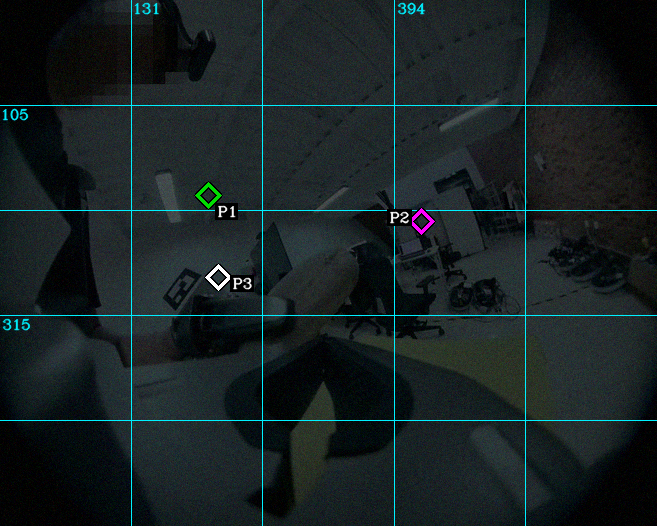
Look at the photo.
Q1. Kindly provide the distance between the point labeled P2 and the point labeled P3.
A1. Somewhere around 5.28 meters.

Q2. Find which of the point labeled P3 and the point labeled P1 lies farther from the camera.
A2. The point labeled P3, I'd say.

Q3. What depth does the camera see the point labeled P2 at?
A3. I'd estimate 4.00 meters.

